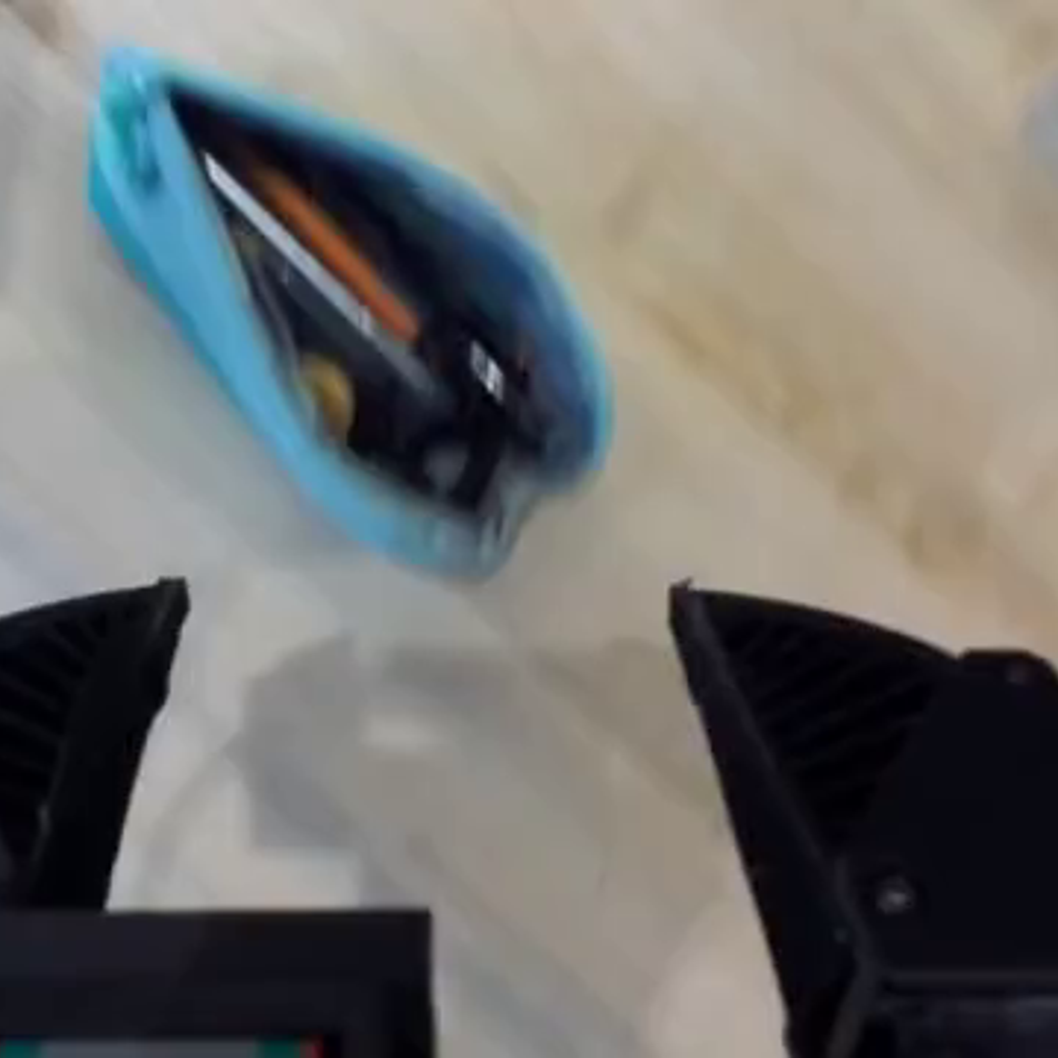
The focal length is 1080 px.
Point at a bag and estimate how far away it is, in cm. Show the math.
Pixel: (436, 506)
Endpoints: (107, 58), (543, 495)
Size in pixels = √((543 − 107)² + (495 − 58)²) = 617 px
Physical size ≈ 21.0 cm
Distance from the camera = focal length × physical size / size in pixels = 1080 × 21.0 / 617 = 36.8 cm
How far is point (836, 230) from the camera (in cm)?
44.8
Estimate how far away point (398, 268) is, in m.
0.402
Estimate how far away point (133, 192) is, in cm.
39.4
